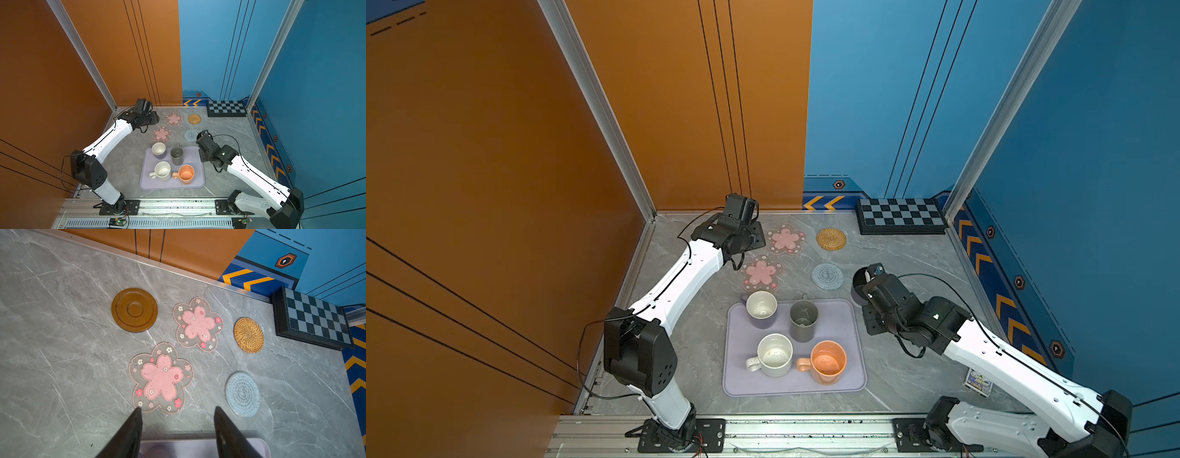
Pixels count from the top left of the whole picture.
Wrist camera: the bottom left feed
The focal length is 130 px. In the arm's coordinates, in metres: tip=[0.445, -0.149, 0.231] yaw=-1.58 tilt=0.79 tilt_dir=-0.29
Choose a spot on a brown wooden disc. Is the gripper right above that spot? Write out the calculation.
Brown wooden disc: pixel (134, 309)
Where the gripper would land: (151, 393)
Error right in the image ≈ -0.054 m
Error up in the image ≈ 0.185 m
Image right, in the arm's axes = (cos(yaw), sin(yaw)) = (cos(-1.58), sin(-1.58)) = (-0.009, -1.000)
Image up, in the arm's axes = (-sin(yaw), cos(yaw)) = (1.000, -0.009)
Move = error right × image right + error up × image up = -0.054 × (-0.009, -1.000) + 0.185 × (1.000, -0.009) = (0.185, 0.052) m
Goal = tip + move = (0.445, -0.149) + (0.185, 0.052) = (0.630, -0.097) m
Length of the move = √(0.185² + 0.052²) = 0.192 m
Lined up (within 0.02 m)? 0.192 ≥ 0.02, so no
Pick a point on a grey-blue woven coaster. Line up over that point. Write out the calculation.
Grey-blue woven coaster: pixel (242, 393)
Where the gripper would land: (151, 393)
Error right in the image ≈ 0.239 m
Error up in the image ≈ -0.007 m
Image right, in the arm's axes = (cos(yaw), sin(yaw)) = (cos(-1.58), sin(-1.58)) = (-0.009, -1.000)
Image up, in the arm's axes = (-sin(yaw), cos(yaw)) = (1.000, -0.009)
Move = error right × image right + error up × image up = 0.239 × (-0.009, -1.000) + (-0.007) × (1.000, -0.009) = (-0.009, -0.239) m
Goal = tip + move = (0.445, -0.149) + (-0.009, -0.239) = (0.436, -0.388) m
Length of the move = √((-0.009)² + (-0.239)²) = 0.239 m
Already lined up (within 0.02 m)? 0.239 ≥ 0.02, so no
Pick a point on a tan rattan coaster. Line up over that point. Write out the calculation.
Tan rattan coaster: pixel (248, 335)
Where the gripper would land: (151, 393)
Error right in the image ≈ 0.287 m
Error up in the image ≈ 0.151 m
Image right, in the arm's axes = (cos(yaw), sin(yaw)) = (cos(-1.58), sin(-1.58)) = (-0.009, -1.000)
Image up, in the arm's axes = (-sin(yaw), cos(yaw)) = (1.000, -0.009)
Move = error right × image right + error up × image up = 0.287 × (-0.009, -1.000) + 0.151 × (1.000, -0.009) = (0.148, -0.288) m
Goal = tip + move = (0.445, -0.149) + (0.148, -0.288) = (0.593, -0.437) m
Length of the move = √(0.148² + (-0.288)²) = 0.324 m
Already lined up (within 0.02 m)? 0.324 ≥ 0.02, so no
